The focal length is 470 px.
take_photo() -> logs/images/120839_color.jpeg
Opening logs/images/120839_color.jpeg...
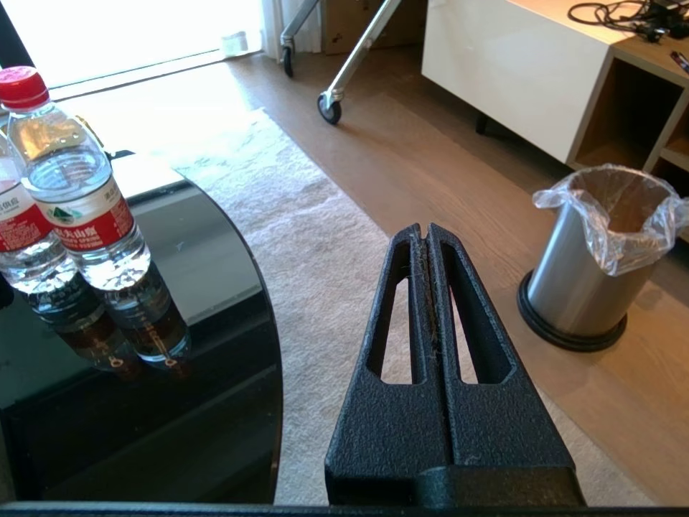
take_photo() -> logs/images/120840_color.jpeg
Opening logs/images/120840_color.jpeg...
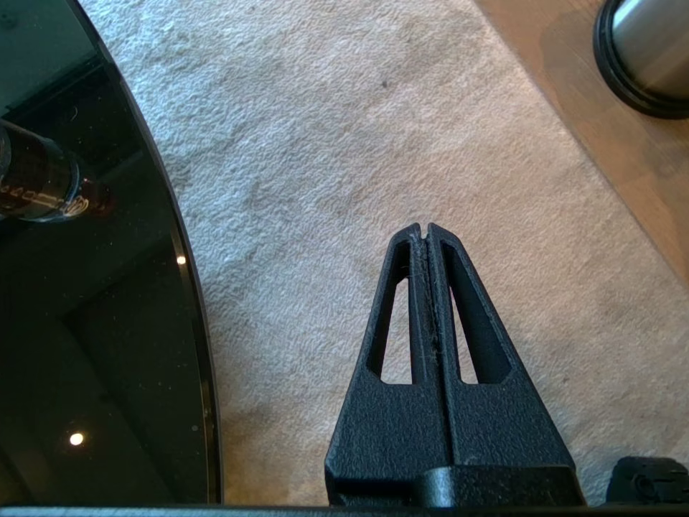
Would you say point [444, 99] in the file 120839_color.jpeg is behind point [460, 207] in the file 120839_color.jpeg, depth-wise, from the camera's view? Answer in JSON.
{"result": true}
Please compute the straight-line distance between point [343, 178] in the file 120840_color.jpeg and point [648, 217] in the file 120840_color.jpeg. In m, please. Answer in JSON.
{"result_m": 0.45}
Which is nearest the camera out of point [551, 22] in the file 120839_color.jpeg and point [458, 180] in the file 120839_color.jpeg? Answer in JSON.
{"result": "point [551, 22] in the file 120839_color.jpeg"}
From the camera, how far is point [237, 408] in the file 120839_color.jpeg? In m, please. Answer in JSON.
{"result_m": 0.39}
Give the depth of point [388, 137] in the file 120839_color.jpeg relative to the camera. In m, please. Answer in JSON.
{"result_m": 1.51}
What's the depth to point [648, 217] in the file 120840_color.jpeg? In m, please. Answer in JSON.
{"result_m": 0.65}
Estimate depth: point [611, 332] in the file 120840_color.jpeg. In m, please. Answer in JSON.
{"result_m": 0.63}
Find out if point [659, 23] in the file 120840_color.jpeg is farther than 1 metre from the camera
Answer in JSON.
{"result": false}
